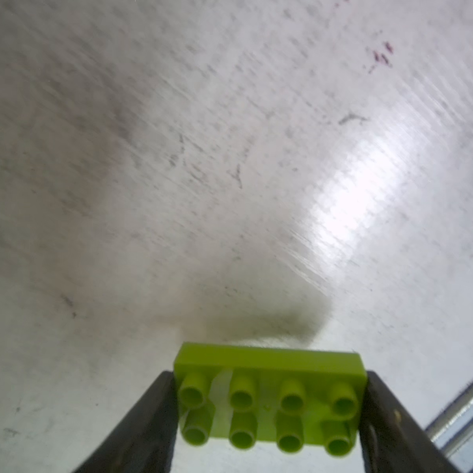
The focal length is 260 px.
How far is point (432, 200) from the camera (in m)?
0.105
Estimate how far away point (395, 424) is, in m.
0.068
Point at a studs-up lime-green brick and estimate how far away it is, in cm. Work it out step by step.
Position in the image: (273, 395)
Endpoints: (178, 394), (360, 405)
Size in the image = sqrt((360 - 178)**2 + (405 - 394)**2) = 182 px
Actual size ~ 5.5 cm
Depth = focal length * actual size / size in the image = 260 * 5.5 / 182 = 7.9 cm
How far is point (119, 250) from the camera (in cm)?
10.2
